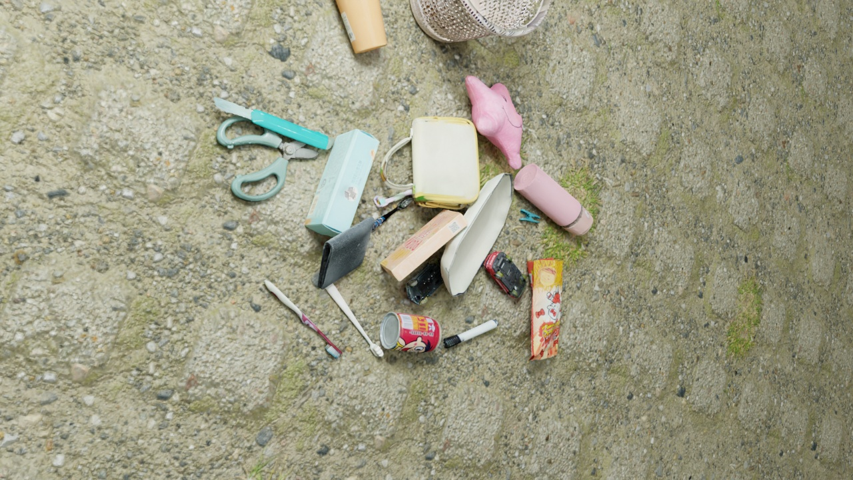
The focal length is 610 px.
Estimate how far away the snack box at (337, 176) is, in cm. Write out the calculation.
Edges: (361, 130), (324, 235)
Real span parallel to the image plane ~ 18.4 cm
Span in pixels = sqrt((361 - 324)**2 + (235 - 130)**2) = 111 px
Depth = focal length * real span / span in pixels = 610 * 18.4 / 111 = 101.1 cm
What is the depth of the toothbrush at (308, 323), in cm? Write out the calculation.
Edges: (264, 280), (339, 356)
Real span parallel to the image plane ~ 17.6 cm
Span in pixels = sqrt((339 - 264)**2 + (356 - 280)**2) = 107 px
Depth = focal length * real span / span in pixels = 610 * 17.6 / 107 = 100.3 cm
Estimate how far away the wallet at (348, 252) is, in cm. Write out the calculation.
Edges: (373, 218), (318, 287)
Real span parallel to the image plane ~ 14.5 cm
Span in pixels = sqrt((373 - 318)**2 + (287 - 218)**2) = 88 px
Depth = focal length * real span / span in pixels = 610 * 14.5 / 88 = 100.5 cm
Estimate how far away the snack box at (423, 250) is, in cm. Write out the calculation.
Edges: (389, 274), (461, 213)
Real span parallel to the image plane ~ 16.5 cm
Span in pixels = sqrt((461 - 389)**2 + (274 - 213)**2) = 94 px
Depth = focal length * real span / span in pixels = 610 * 16.5 / 94 = 107.1 cm
